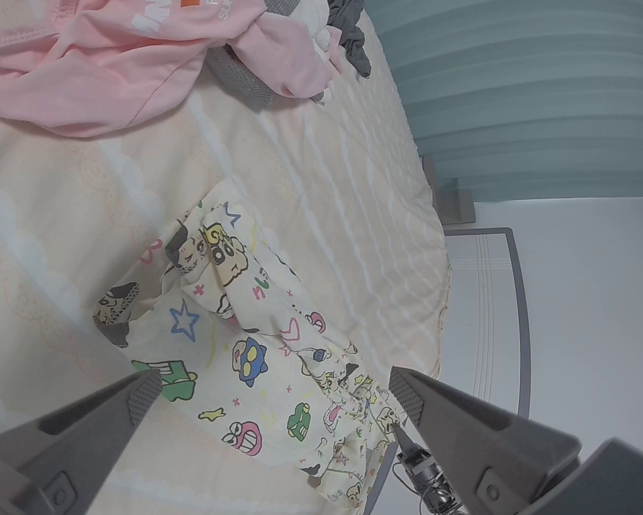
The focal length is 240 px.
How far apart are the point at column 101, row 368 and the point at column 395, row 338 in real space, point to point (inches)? roughly 22.1 in
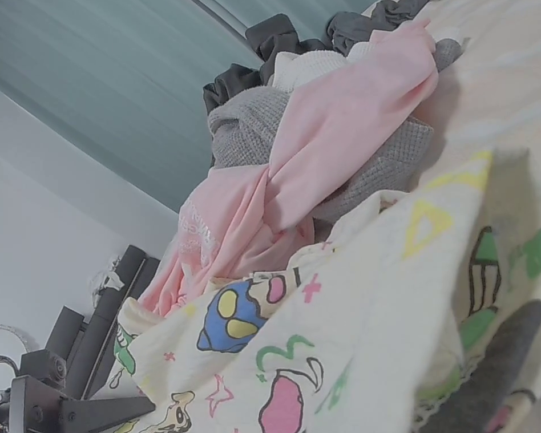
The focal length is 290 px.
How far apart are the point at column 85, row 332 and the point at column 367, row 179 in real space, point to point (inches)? roughly 87.6 in
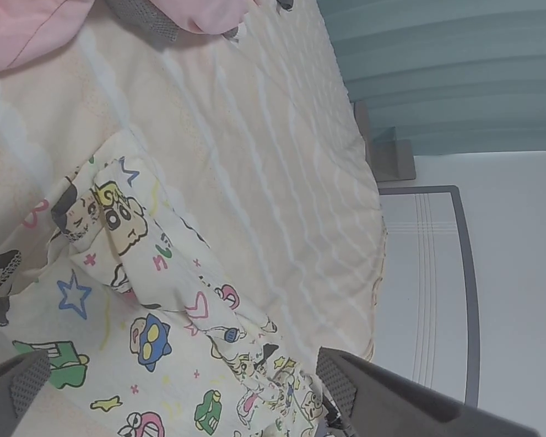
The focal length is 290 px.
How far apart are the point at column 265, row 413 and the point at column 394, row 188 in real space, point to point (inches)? roughly 52.2 in
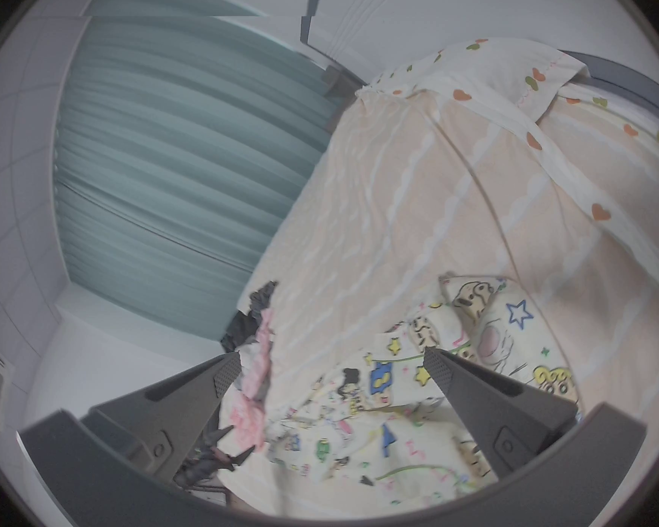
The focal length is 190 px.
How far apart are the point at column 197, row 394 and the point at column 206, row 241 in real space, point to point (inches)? roughly 72.0 in
